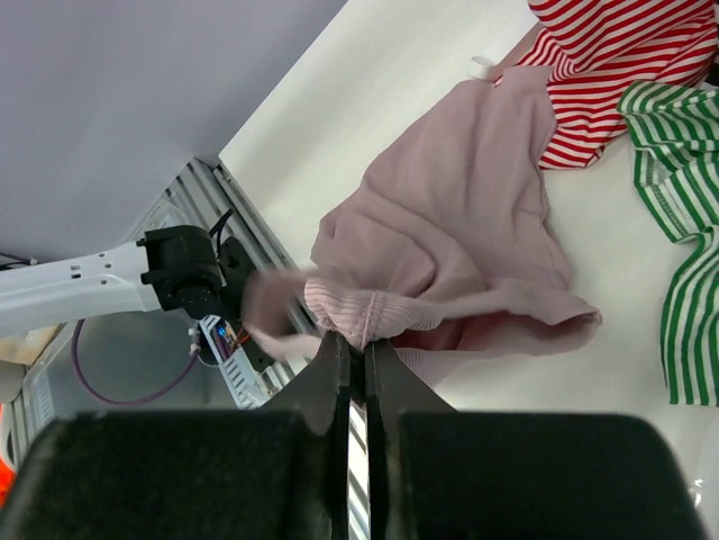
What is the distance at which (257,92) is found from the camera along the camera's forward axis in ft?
2.384

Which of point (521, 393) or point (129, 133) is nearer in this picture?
point (521, 393)

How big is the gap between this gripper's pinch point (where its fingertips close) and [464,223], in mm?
295

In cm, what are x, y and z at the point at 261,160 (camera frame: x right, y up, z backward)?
(-15.3, 17.0, -65.4)

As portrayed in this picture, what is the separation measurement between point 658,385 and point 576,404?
0.061 metres

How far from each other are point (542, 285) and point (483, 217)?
85 millimetres

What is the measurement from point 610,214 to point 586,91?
4.32 inches

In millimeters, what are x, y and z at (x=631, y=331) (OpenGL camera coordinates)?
(217, -46, -353)

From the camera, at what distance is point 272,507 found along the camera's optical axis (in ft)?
0.100

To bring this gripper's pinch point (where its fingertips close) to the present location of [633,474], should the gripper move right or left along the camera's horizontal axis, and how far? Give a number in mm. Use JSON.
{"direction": "right", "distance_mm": 21}

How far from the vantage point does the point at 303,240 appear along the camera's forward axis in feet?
1.845

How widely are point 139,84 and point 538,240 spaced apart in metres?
0.581

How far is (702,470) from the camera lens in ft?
1.007

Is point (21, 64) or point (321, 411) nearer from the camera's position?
point (321, 411)

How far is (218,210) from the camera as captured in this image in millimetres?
663

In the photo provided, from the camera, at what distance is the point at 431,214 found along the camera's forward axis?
42.3cm

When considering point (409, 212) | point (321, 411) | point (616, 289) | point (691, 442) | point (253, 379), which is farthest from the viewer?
point (253, 379)

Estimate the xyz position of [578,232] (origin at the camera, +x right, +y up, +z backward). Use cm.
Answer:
(19.4, 3.9, -39.6)

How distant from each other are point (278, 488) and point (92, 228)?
83.1 centimetres

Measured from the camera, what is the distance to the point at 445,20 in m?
0.550

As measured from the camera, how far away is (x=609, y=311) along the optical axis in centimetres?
36.5

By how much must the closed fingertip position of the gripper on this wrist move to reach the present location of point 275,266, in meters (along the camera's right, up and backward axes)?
(-0.114, 0.031, -0.427)

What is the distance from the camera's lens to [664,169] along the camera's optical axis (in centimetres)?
35.6

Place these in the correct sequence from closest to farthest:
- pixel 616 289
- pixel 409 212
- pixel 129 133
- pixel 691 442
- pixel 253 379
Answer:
pixel 691 442 → pixel 616 289 → pixel 409 212 → pixel 253 379 → pixel 129 133

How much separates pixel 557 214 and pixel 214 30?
0.541 meters

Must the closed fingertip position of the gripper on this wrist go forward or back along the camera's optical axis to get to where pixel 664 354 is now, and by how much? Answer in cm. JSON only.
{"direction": "forward", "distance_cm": 18.4}
